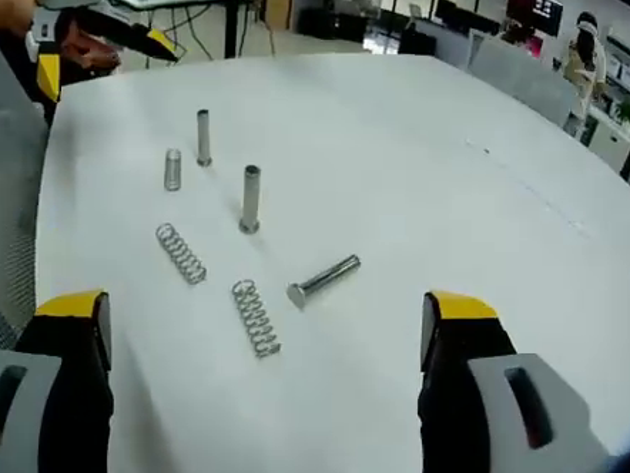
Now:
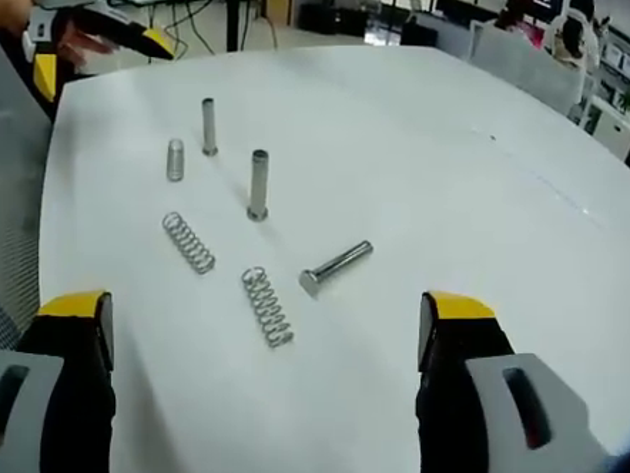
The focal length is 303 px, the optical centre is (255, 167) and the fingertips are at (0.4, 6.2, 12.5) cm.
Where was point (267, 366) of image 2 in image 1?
[256, 376]
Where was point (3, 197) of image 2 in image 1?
[1, 198]
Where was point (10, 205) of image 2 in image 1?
[8, 206]
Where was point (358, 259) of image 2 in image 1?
[346, 273]
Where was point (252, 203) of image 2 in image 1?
[245, 215]
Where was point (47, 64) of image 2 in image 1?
[51, 65]
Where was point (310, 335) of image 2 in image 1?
[296, 347]
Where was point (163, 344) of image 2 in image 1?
[157, 351]
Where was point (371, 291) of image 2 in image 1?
[358, 304]
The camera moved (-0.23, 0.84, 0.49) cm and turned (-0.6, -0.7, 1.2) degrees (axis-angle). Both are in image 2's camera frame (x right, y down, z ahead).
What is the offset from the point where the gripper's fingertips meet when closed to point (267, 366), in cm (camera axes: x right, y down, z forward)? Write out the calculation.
In image 1: (256, 376)
Lens distortion: too large to triangulate
Depth by eye ≈ 14.0 cm
Right of the camera ≈ 0.6 cm
Down from the camera ≈ 10.9 cm
Offset = (right, down, depth) − fingertips = (0.6, 10.9, 14.0) − (0.4, 6.2, 12.5) = (0.2, 4.7, 1.5) cm
Between the fingers? no
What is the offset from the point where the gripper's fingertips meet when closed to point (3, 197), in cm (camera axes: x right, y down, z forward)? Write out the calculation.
In image 1: (1, 198)
Lens distortion: too large to triangulate
Depth by eye ≈ 21.6 cm
Right of the camera ≈ -24.3 cm
Down from the camera ≈ 2.9 cm
Offset = (right, down, depth) − fingertips = (-24.3, 2.9, 21.6) − (0.4, 6.2, 12.5) = (-24.7, -3.3, 9.1) cm
Between the fingers? no
